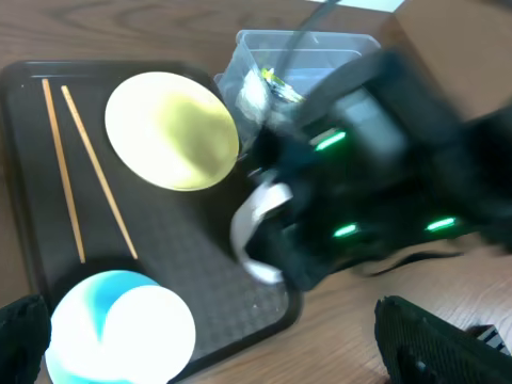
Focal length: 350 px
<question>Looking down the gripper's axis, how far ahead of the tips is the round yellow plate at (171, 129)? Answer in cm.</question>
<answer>39.8 centimetres.</answer>
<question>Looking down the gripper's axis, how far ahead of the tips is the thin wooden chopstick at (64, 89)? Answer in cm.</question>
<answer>38.3 centimetres.</answer>
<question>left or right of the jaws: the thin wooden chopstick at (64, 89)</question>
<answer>Left.</answer>
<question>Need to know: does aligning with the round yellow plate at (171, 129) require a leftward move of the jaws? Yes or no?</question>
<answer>Yes.</answer>
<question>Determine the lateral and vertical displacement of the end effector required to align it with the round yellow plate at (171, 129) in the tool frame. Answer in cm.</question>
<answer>Left by 5.5 centimetres / down by 6.0 centimetres.</answer>
